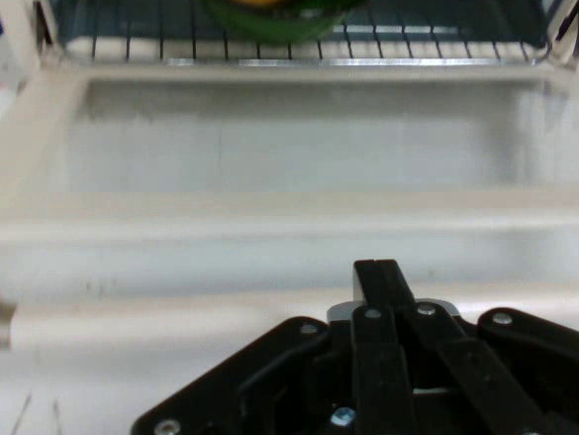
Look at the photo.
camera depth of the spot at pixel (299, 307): 10.5 inches
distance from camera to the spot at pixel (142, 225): 9.7 inches
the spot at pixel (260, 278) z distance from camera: 16.2 inches
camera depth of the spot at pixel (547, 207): 11.0 inches
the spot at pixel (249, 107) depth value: 19.6 inches
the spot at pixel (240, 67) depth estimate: 19.0 inches
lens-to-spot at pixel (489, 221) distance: 10.6 inches
